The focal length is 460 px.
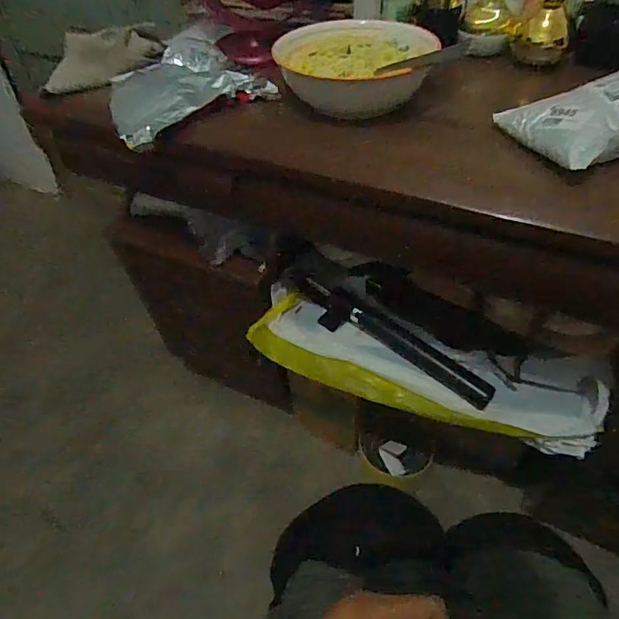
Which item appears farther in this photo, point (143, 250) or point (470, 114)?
point (143, 250)

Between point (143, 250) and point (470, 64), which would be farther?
point (143, 250)

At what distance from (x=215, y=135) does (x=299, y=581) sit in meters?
0.483

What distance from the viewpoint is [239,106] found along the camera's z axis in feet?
1.813

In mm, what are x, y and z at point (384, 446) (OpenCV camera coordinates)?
(141, 257, 869)

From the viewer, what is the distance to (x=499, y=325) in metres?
0.619

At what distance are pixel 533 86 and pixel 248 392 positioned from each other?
28.10 inches

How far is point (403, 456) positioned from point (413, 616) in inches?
24.14

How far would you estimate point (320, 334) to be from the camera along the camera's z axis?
0.704m

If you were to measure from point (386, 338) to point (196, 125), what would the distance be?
15.30 inches

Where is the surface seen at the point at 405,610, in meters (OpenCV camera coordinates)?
(0.055, 0.173, 0.267)

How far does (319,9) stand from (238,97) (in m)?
0.216

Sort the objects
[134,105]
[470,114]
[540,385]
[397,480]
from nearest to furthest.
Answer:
[134,105] < [540,385] < [470,114] < [397,480]

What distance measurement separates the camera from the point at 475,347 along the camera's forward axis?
2.086 feet

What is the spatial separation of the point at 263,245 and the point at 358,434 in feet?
1.373

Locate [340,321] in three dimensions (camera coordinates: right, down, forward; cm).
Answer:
(4.7, 1.9, 71.0)

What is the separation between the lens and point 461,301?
0.644 meters

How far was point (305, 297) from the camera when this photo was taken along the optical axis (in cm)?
72.2

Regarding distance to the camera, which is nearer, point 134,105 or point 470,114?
point 134,105

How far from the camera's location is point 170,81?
0.572 meters

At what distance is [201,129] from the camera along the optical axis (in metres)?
0.555

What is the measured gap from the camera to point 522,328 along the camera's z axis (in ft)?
1.985

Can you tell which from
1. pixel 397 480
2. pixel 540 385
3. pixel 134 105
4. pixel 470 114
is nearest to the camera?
pixel 134 105
